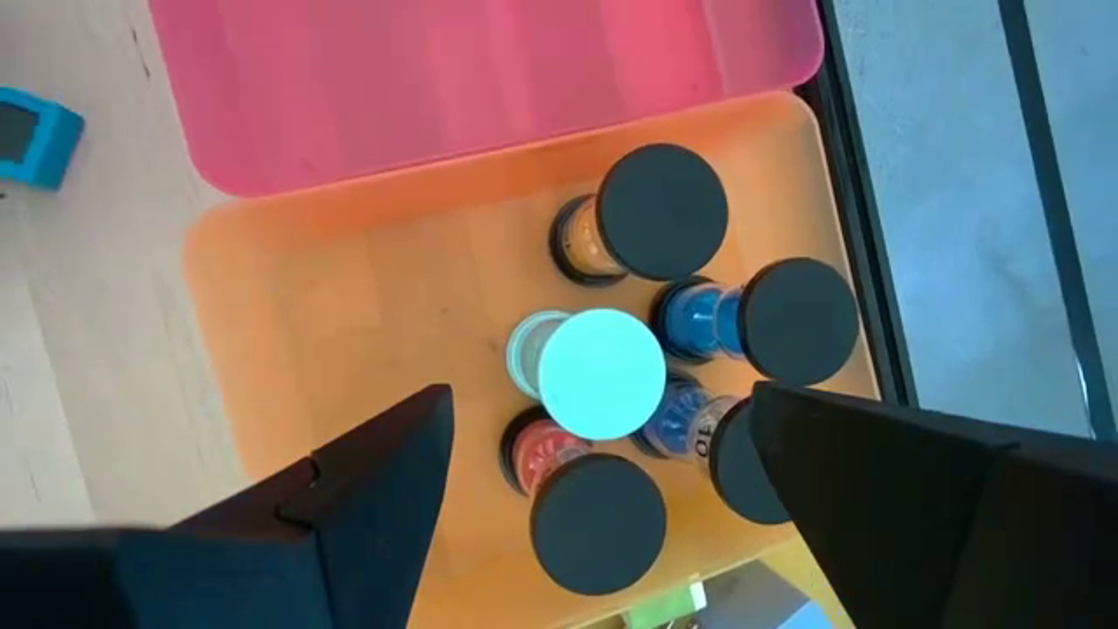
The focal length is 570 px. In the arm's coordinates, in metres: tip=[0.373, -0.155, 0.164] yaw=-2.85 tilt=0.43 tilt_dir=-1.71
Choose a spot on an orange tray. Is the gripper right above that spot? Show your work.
Orange tray: pixel (332, 315)
Spot straight below the gripper: (544, 376)
Error right in the image ≈ -0.085 m
Error up in the image ≈ 0.022 m
Image right, in the arm's axes = (cos(yaw), sin(yaw)) = (cos(-2.85), sin(-2.85)) = (-0.958, -0.287)
Image up, in the arm's axes = (-sin(yaw), cos(yaw)) = (0.287, -0.958)
Move = error right × image right + error up × image up = -0.085 × (-0.958, -0.287) + 0.022 × (0.287, -0.958) = (0.088, 0.003) m
New position = tip + move = (0.373, -0.155) + (0.088, 0.003) = (0.461, -0.152) m
Length of the move = √(0.088² + 0.003²) = 0.088 m
Lined up (within 0.02 m)? 0.088 ≥ 0.02, so no
